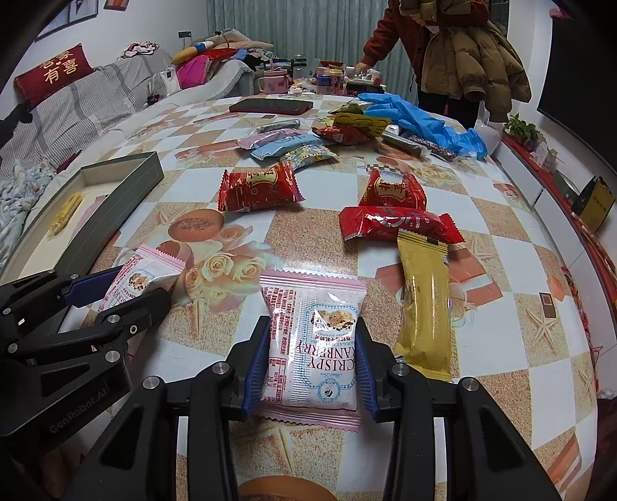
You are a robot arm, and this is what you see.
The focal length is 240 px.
Between the spot at pixel (172, 341) and the spot at pixel (163, 371), what's the distance (cm)? Tell me briefly.
Looks like 2.0 centimetres.

Between the spot at pixel (263, 223) and the spot at pixel (248, 219), what's the distance (cm)? Tell me briefly.
Looks like 1.4 centimetres.

Between the spot at pixel (483, 349) and the spot at pixel (488, 170), what's the distance (cm)? Tell me briefly.
Looks like 29.1 centimetres.

Camera-to-spot at pixel (263, 223) range (cm)? Tell me briefly.
Estimated at 17.7 centimetres.

i need the depth for the spot at pixel (163, 371)
I need it in cm. Tell me briefly.
About 10.5 centimetres.

Tell me the distance from the viewpoint to the spot at pixel (369, 308). I need it in cm. Tell me briefly.
It's about 13.4 centimetres away.

Quick one: depth of the spot at pixel (172, 341) (cm)? Tell me briefly.
It's about 11.7 centimetres away.

